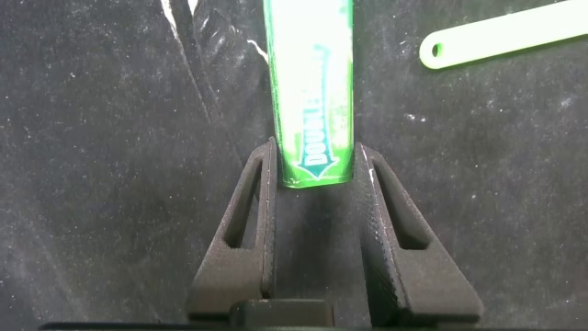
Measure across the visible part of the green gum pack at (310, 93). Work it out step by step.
True span ≈ 3.0 cm
Edge pixels: (272, 94), (352, 93)
Apparent span = √((352 - 272)² + (94 - 93)²) = 80 px
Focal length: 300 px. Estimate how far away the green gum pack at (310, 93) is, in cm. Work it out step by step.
Distance from the camera = focal length · true span / apparent span = 300 · 3.0 / 80 = 11.2 cm
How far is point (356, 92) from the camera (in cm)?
12.6
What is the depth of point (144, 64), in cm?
11.2
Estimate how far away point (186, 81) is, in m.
0.12
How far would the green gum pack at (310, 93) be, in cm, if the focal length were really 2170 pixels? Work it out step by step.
Distance from the camera = focal length · true span / apparent span = 2170 · 3.0 / 80 = 81.4 cm
